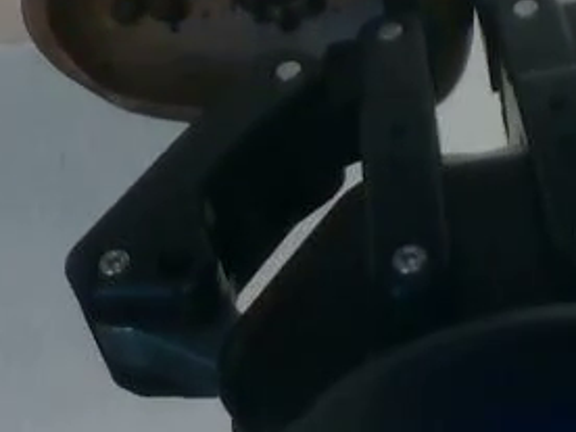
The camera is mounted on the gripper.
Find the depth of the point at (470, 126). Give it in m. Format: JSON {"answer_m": 0.458}
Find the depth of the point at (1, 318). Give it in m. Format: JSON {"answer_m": 0.516}
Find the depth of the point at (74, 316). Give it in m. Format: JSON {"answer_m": 0.516}
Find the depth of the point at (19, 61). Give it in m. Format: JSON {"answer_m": 0.431}
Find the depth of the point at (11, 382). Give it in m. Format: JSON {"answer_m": 0.543}
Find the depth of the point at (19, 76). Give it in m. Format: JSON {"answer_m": 0.435}
